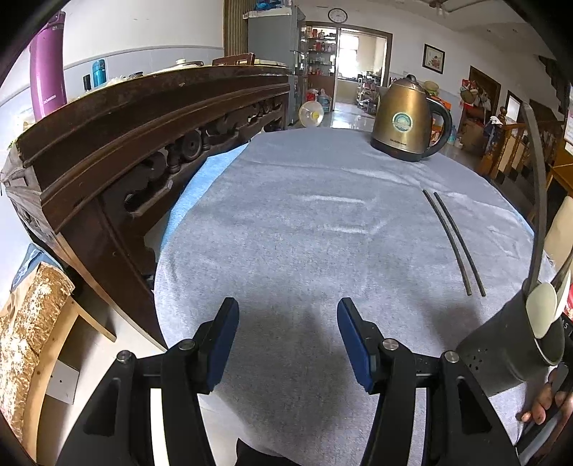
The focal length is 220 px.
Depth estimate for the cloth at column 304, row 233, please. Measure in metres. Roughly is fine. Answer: ~0.26 m
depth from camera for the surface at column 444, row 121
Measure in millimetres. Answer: ~392 mm
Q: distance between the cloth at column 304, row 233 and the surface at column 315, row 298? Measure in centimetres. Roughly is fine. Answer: ~9 cm
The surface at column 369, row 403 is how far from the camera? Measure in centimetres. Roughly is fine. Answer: ~13 cm
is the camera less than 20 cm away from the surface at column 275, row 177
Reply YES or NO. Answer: NO
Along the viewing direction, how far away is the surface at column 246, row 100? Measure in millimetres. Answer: ~466 mm
